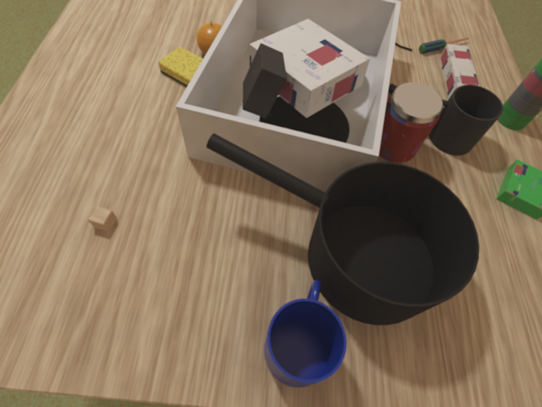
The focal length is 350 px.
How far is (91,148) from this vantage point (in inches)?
24.16

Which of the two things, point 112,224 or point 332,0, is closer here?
point 112,224

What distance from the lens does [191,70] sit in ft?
2.27

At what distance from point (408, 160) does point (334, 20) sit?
35.0 centimetres

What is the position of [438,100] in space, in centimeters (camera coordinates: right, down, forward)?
(26.6, -16.3, 55.6)

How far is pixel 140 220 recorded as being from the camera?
54.9 centimetres

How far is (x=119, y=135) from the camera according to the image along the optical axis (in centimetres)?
63.2

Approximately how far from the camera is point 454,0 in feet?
3.03

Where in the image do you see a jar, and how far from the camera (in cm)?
(408, 121), 55.0 cm

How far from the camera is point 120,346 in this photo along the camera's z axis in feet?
1.50

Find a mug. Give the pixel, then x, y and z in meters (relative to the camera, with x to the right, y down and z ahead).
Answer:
[462,126], at (0.325, -0.131, 0.596)

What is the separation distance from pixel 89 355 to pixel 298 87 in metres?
0.47

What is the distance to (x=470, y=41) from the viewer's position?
0.83 m

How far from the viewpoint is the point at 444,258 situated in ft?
1.65

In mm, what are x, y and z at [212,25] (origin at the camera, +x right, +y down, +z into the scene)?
(-119, -360, 709)

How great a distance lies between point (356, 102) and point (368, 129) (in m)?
0.13

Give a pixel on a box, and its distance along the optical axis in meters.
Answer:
[315,66], 0.556 meters

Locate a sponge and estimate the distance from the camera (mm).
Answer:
(180, 66), 696 mm

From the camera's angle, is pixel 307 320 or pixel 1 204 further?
pixel 1 204

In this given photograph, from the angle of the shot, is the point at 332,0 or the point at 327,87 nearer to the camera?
the point at 327,87

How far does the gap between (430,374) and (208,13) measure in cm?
85.2
